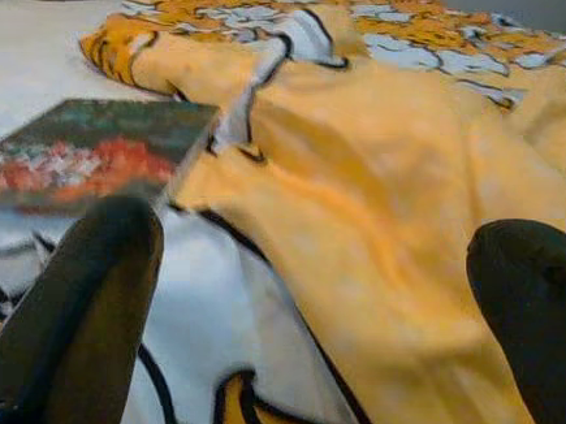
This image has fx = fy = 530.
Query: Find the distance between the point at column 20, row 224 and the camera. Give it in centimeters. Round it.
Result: The point at column 20, row 224 sits about 27 centimeters away.
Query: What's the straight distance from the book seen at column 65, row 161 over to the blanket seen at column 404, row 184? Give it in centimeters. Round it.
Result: Straight line: 22 centimeters.
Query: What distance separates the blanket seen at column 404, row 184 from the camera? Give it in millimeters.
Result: Around 262 millimeters.
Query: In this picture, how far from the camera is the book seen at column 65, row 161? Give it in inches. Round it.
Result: 13 inches or so.
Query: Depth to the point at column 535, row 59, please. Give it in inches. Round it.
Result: Roughly 27 inches.
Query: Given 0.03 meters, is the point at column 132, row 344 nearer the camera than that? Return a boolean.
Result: False
